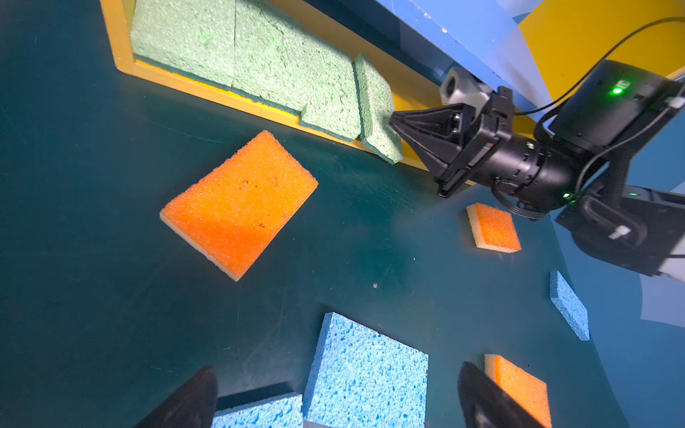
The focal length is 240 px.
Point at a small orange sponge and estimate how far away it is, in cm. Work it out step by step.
Pixel: (229, 214)
Endpoints: (196, 249), (283, 148)
Size in pixels = sqrt((283 - 196)^2 + (249 - 148)^2) = 133 px
Physical size: about 10.9 cm
Depth = focal length * physical size / size in pixels = 240 * 10.9 / 133 = 19.7 cm
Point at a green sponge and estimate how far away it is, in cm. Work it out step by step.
Pixel: (381, 138)
Endpoints: (365, 58), (385, 160)
Size in pixels = sqrt((385 - 365)^2 + (160 - 58)^2) = 104 px
Physical size: about 12.2 cm
Depth = focal length * physical size / size in pixels = 240 * 12.2 / 104 = 28.2 cm
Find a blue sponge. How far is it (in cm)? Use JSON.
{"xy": [369, 373], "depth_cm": 20.9}
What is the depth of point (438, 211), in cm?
35.9
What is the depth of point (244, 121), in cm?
23.4
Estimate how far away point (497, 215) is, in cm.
42.3
